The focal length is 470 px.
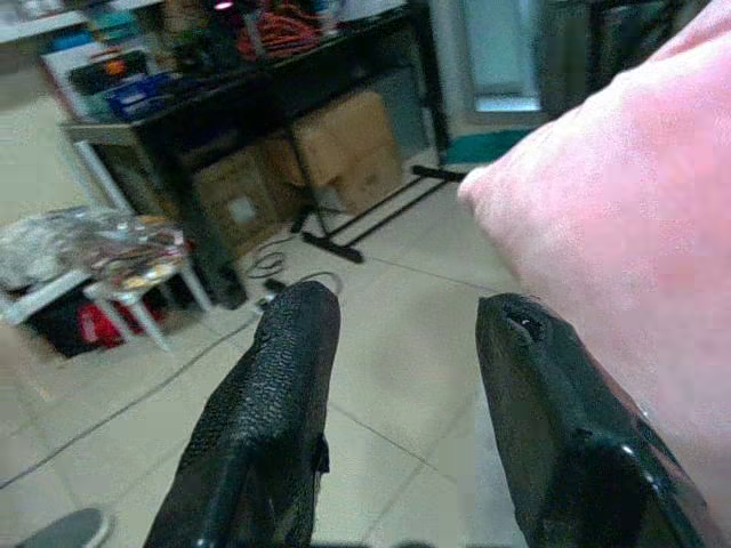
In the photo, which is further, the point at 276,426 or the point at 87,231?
the point at 87,231

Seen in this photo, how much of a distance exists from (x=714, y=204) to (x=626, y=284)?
6.0 cm

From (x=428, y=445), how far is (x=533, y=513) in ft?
3.243

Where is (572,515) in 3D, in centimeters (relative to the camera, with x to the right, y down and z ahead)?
(2.7, 3.2, 6.3)

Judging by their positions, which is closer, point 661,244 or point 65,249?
point 661,244

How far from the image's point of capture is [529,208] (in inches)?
12.55

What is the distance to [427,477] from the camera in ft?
3.106

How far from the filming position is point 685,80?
24.4 cm

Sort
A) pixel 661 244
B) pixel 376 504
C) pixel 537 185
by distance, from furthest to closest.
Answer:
pixel 376 504, pixel 537 185, pixel 661 244

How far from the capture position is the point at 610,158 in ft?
0.893

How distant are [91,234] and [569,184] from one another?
1357 millimetres

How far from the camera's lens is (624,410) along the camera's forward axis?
0.202ft

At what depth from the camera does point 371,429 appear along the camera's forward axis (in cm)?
106.0

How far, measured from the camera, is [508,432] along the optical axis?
0.270 feet

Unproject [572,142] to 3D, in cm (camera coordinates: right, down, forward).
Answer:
(12.7, -8.6, 29.6)

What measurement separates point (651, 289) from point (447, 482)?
2.583 ft

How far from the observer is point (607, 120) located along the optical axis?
27.7cm
